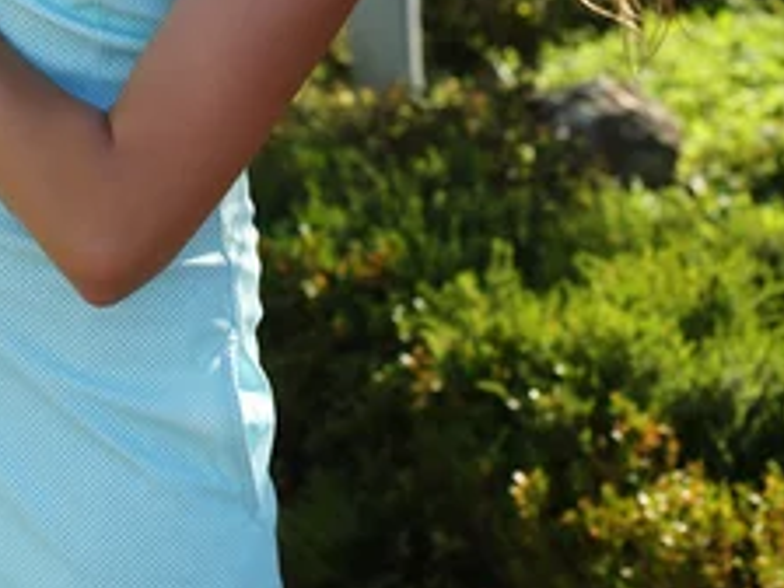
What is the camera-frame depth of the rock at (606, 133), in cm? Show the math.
Opposite edges: (535, 95), (677, 166)
Physical size across the line of sight: about 41.2 cm
Apparent size = sqrt((677 - 535)^2 + (166 - 95)^2) = 159 px
Focal length: about 2680 px
Distance = focal length * physical size / apparent size = 2680 * 41.2 / 159 = 694.4 cm
